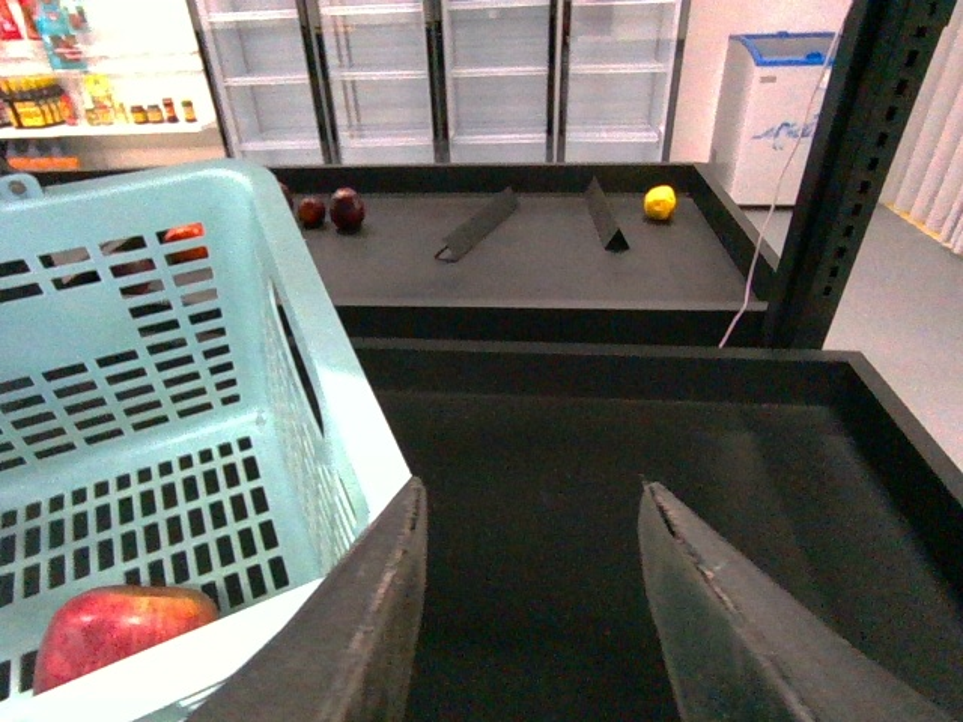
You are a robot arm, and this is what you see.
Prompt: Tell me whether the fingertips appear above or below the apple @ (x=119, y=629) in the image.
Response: above

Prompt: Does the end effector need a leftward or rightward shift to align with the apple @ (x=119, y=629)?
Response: left

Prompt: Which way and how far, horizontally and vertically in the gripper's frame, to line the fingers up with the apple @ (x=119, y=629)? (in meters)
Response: left: 0.184, down: 0.185

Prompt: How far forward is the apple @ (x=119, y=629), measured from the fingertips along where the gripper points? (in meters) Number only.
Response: 0.109

